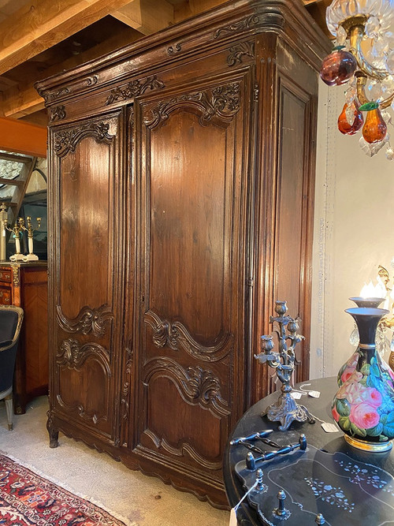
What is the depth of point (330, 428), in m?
1.110
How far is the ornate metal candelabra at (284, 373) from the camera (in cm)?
115.5
